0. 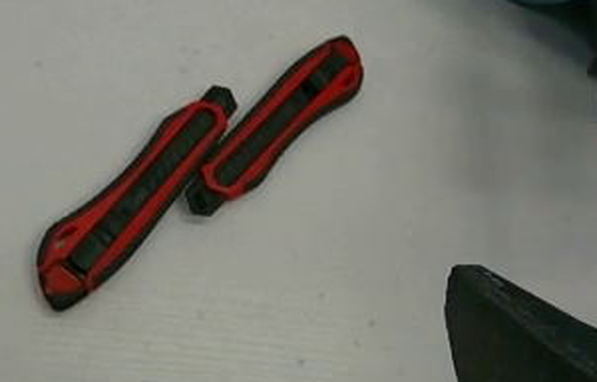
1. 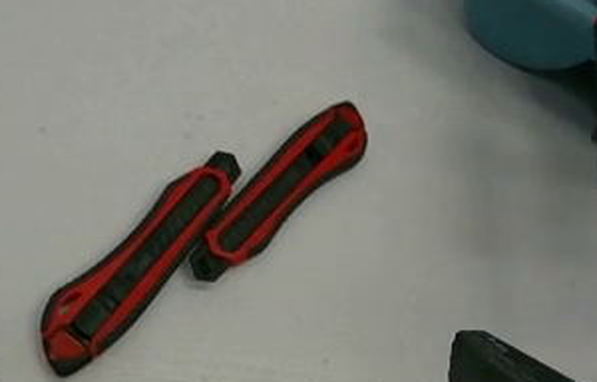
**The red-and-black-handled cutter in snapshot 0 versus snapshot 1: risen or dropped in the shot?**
Risen.

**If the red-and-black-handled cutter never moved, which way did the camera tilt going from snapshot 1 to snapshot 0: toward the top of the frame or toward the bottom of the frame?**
Toward the bottom of the frame.

